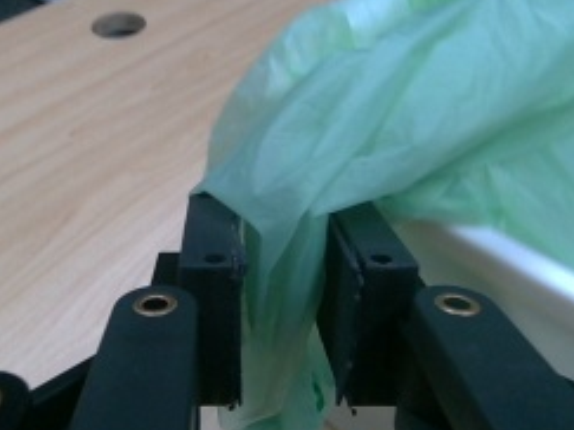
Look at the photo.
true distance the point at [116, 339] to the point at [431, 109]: 7.0 centimetres
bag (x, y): [464, 114]
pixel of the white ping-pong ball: not in view
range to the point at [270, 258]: 9.4 centimetres
